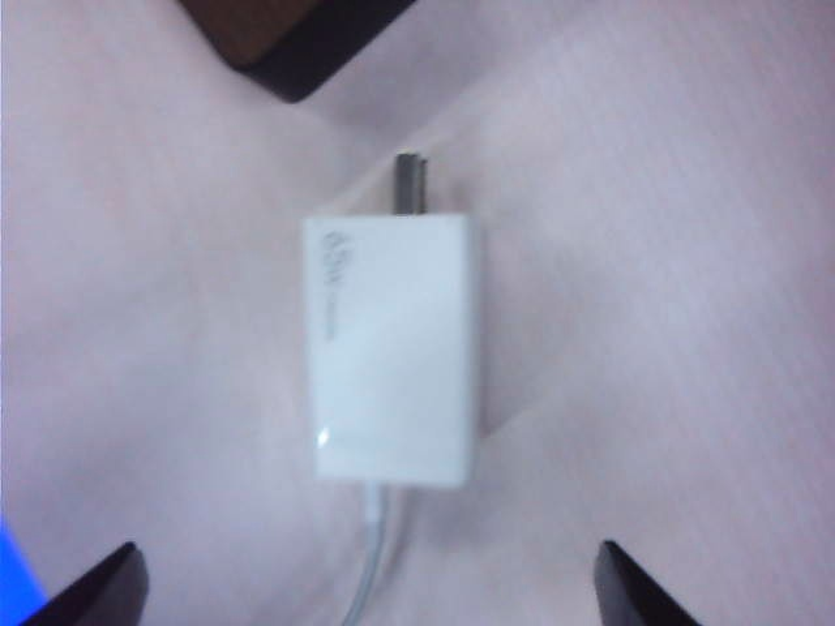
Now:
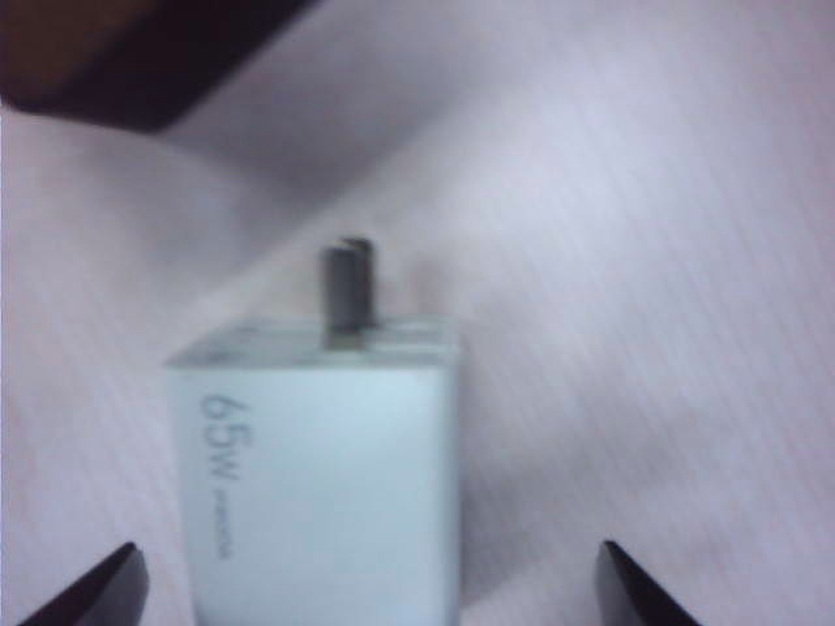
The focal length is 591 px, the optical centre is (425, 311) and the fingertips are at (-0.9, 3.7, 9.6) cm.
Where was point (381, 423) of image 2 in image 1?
[427, 248]
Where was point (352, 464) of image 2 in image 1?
[409, 275]
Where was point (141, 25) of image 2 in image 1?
[306, 20]
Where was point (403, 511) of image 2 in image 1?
[437, 306]
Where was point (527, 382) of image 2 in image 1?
[530, 264]
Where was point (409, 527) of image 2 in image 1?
[440, 317]
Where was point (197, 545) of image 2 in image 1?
[313, 332]
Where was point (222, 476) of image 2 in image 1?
[331, 285]
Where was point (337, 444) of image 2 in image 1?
[401, 262]
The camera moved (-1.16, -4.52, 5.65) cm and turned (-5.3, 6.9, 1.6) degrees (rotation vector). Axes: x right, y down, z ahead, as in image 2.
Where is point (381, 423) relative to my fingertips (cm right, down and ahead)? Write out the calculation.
Match in image 1: (427, 248)
Lens distortion: small
Corrected for the turn = (427, 248) rotated by (5.3, -6.9, -1.6) degrees = (352, 192)
Disparity in y = 192 - 423 = -231 px
Pixels from centre = 192 - 311 = -119 px
Depth = (focal length * move down - pixels from centre * move ahead) / disparity = (591 * (-4.52) - (-119) * 5.65) / (-231) = (-2671.32 - (-672.35)) / (-231) = -1998.97 / (-231) = 8.7 cm
Right of the camera = (x - centre x) * depth / focal length = (381 - 425) * 8.7 / 591 = -0.6 cm
Down from the camera = (y - centre y) * depth / focal length = (423 - 311) * 8.7 / 591 = 1.6 cm
Offset = (right, down, depth) - fingertips = (-0.6, 1.6, 8.7) - (-0.9, 3.7, 9.6) = (0.3, -2.1, -0.9) cm
If I closed now, would that point be between the fingertips? no
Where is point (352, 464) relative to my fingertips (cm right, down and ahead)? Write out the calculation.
Match in image 1: (409, 275)
Lens distortion: small
Corrected for the turn = (409, 275) rotated by (5.3, -6.9, -1.6) degrees = (335, 220)
Disparity in y = 220 - 464 = -244 px
Pixels from centre = 220 - 311 = -91 px
Depth = (focal length * move down - pixels from centre * move ahead) / disparity = (591 * (-4.52) - (-91) * 5.65) / (-244) = (-2671.32 - (-514.15)) / (-244) = -2157.17 / (-244) = 8.8 cm
Right of the camera = (x - centre x) * depth / focal length = (352 - 425) * 8.8 / 591 = -1.1 cm
Down from the camera = (y - centre y) * depth / focal length = (464 - 311) * 8.8 / 591 = 2.3 cm
Offset = (right, down, depth) - fingertips = (-1.1, 2.3, 8.8) - (-0.9, 3.7, 9.6) = (-0.2, -1.4, -0.8) cm
If I closed now, would that point be between the fingertips? maybe
